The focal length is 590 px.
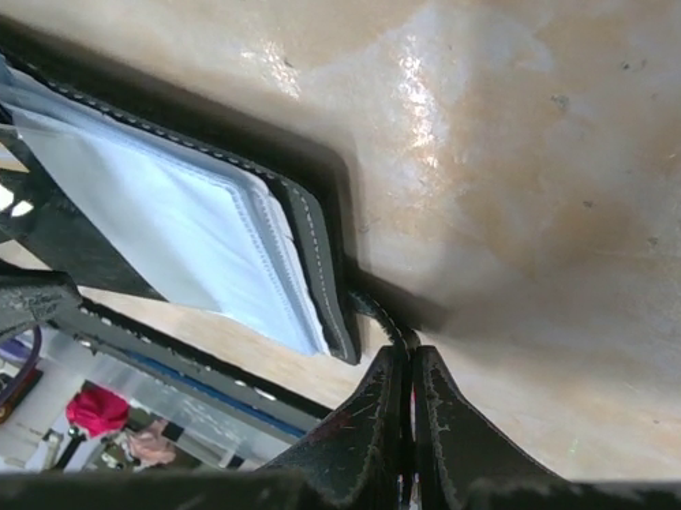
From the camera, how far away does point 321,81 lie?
88 mm

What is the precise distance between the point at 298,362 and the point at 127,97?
146mm

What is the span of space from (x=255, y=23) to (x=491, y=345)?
3.45 inches

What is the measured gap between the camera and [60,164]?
0.137m

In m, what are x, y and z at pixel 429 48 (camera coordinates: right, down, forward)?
(0.011, -0.025, 0.072)

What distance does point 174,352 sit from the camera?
14.81 inches

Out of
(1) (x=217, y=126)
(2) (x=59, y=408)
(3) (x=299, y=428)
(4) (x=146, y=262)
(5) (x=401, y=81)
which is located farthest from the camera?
(2) (x=59, y=408)

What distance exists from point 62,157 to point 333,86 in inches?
2.87

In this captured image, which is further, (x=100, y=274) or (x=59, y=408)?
(x=59, y=408)

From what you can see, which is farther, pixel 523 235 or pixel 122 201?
pixel 122 201

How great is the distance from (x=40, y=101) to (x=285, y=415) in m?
0.279

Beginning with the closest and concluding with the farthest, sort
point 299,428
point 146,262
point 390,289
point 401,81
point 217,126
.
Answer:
point 401,81, point 217,126, point 390,289, point 146,262, point 299,428

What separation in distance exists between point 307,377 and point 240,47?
19.1 centimetres

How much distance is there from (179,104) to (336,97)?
4.0 centimetres

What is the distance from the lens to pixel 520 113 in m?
0.073

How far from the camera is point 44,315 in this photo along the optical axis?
0.169 meters

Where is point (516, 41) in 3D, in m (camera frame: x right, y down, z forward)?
(0.020, -0.024, 0.064)

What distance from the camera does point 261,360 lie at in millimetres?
279

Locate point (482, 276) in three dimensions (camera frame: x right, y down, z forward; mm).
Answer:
(27, 4, 111)

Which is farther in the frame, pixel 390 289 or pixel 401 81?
pixel 390 289

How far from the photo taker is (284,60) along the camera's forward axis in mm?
89

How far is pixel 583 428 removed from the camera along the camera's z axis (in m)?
0.152

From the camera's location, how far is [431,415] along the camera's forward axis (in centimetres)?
9.4
